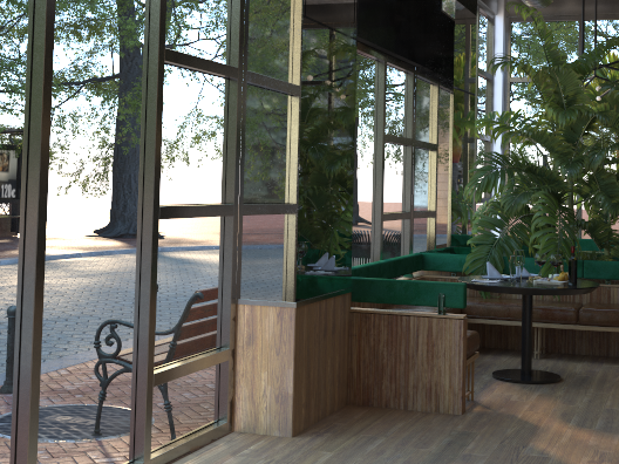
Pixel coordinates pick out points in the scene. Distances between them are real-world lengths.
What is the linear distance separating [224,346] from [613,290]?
442cm

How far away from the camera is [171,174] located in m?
5.58

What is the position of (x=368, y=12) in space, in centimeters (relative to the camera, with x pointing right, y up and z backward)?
(47, 176, -821)

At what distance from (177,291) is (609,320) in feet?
14.8

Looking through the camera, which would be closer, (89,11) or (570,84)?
(89,11)

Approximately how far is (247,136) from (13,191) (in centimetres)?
212

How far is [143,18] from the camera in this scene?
522 centimetres

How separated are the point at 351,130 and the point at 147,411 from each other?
2.52 metres

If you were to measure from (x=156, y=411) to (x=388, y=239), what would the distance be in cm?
429

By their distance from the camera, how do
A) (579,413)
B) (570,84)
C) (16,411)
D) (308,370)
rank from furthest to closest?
(570,84)
(579,413)
(308,370)
(16,411)

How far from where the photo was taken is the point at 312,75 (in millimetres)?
6260

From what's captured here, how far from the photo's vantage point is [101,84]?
16.1 feet

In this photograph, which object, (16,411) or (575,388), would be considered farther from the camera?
(575,388)

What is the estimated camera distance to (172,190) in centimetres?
561

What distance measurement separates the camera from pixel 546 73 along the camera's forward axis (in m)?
9.90

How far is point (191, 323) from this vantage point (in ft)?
19.3

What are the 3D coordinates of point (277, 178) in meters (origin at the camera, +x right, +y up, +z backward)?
(-0.19, 0.32, -6.17)

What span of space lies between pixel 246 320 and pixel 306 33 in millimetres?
1743

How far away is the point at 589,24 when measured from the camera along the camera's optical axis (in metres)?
13.4

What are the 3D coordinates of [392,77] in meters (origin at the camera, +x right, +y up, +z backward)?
(0.75, 1.41, -9.41)

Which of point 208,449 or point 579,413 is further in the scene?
point 579,413

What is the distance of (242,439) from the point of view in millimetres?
6118

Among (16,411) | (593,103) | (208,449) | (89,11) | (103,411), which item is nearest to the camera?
(16,411)
